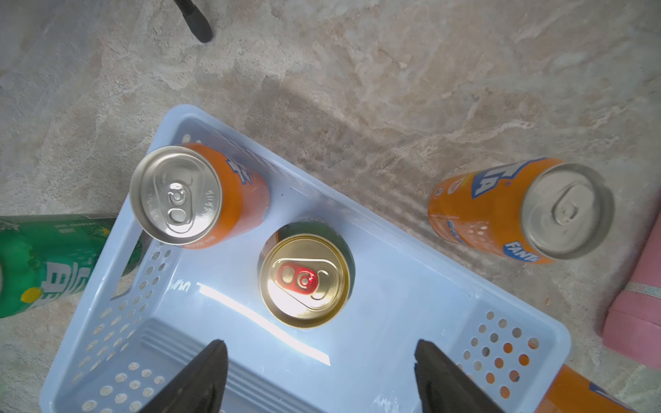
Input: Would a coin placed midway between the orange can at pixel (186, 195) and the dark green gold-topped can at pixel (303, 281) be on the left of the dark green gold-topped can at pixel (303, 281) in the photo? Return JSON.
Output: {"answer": "yes"}
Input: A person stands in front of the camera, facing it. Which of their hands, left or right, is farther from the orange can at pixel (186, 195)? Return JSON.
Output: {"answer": "left"}
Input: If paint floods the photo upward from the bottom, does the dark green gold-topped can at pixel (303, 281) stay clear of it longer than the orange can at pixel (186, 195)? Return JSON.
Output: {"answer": "no"}
